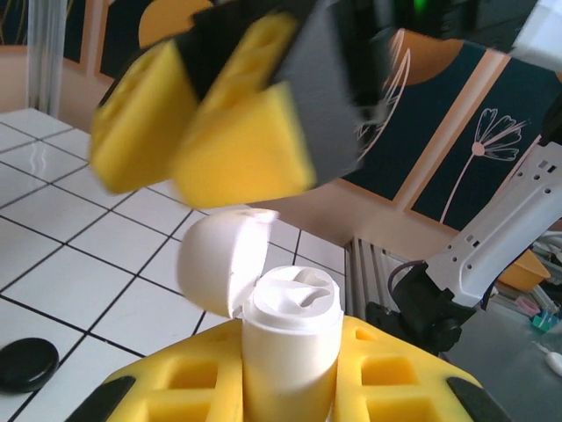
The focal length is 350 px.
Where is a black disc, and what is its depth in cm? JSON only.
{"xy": [26, 363], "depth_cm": 29.8}
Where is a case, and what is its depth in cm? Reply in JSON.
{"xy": [290, 338], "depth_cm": 6.4}
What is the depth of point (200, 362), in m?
0.069
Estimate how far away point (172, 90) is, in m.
0.140
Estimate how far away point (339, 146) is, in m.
0.115
